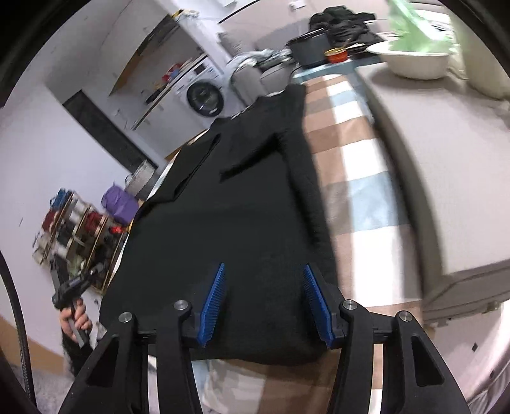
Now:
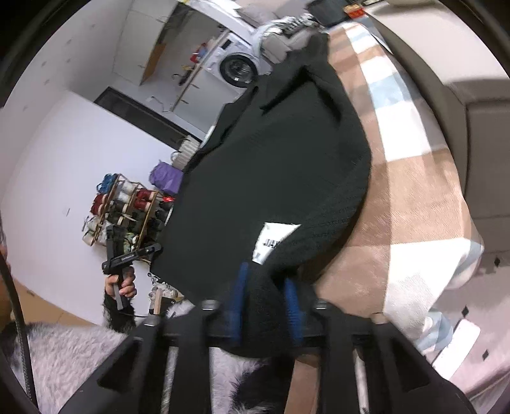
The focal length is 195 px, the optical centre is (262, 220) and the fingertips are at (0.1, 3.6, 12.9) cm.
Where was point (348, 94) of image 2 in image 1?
[322, 192]
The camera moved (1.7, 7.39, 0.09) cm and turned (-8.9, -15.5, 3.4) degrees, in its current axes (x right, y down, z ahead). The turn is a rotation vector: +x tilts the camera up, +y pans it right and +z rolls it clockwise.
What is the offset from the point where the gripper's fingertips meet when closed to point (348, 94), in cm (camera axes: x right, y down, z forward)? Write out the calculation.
Match in image 1: (322, 192)
Lens distortion: too large to triangulate
Estimated depth ≈ 17.3 cm
Right of the camera ≈ 9.9 cm
Down from the camera ≈ -14.6 cm
Offset = (right, down, depth) − fingertips = (9.9, -14.6, 17.3) − (0.1, 3.6, 12.9) = (9.8, -18.2, 4.4) cm
If I closed now, would that point be between the fingertips? no
